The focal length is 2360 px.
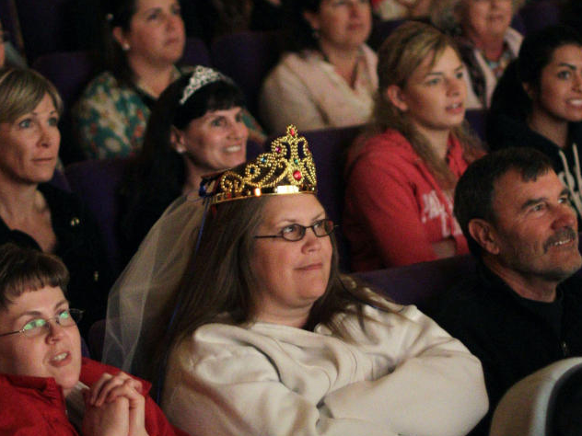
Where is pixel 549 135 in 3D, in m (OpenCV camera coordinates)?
(0.79, -0.25, 7.22)

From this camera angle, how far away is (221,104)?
6570 mm

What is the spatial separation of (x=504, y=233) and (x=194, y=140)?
1.55m

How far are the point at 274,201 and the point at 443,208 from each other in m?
1.74

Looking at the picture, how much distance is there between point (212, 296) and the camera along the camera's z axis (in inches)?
187

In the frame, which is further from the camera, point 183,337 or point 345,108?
point 345,108

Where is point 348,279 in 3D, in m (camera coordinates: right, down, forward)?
(0.12, 0.13, 5.01)

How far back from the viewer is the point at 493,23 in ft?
28.5

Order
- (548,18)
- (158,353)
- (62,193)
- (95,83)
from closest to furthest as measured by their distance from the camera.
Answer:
1. (158,353)
2. (62,193)
3. (95,83)
4. (548,18)

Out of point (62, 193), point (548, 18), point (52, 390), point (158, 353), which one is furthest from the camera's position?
point (548, 18)

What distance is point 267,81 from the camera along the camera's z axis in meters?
8.09

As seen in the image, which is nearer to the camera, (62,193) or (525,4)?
(62,193)

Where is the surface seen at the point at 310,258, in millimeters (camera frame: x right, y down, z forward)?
(39, 81, 4678)

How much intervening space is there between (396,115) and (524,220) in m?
1.59

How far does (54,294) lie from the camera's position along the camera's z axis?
4.17 m

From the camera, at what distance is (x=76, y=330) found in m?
4.19

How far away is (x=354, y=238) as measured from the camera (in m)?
6.54

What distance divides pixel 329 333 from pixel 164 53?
320 centimetres

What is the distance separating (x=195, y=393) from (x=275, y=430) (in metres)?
0.27

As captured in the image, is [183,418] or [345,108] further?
[345,108]

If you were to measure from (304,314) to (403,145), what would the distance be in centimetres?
179

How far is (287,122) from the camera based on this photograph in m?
8.05

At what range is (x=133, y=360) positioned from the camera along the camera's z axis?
4.82m
